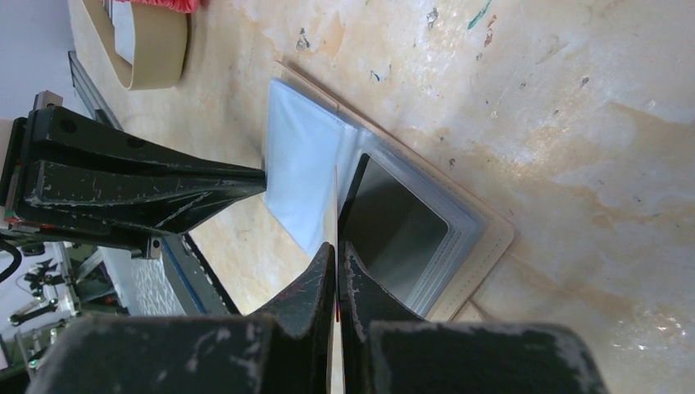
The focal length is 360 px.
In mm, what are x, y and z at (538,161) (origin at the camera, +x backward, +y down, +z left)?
(-121, -13, -65)

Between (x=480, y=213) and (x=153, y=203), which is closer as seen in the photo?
(x=480, y=213)

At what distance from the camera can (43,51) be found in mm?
675

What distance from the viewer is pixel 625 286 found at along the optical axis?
0.11 meters

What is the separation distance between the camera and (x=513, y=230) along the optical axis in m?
0.13

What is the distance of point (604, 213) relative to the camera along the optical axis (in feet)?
0.36

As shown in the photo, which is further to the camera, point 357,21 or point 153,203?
point 153,203

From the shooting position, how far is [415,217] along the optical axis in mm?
149

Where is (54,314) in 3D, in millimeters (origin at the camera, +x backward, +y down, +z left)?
(-2701, 888, 2264)

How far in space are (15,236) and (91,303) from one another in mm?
3555

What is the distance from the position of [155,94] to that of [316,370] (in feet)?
1.38

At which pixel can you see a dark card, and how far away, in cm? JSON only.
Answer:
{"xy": [393, 229], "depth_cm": 15.9}

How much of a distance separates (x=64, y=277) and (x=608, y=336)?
359.8 centimetres

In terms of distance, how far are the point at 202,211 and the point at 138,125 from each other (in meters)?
0.30

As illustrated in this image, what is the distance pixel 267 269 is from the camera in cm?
28.6

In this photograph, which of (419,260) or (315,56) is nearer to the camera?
(419,260)

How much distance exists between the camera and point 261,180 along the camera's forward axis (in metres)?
0.24

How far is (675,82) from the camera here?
9.2 cm
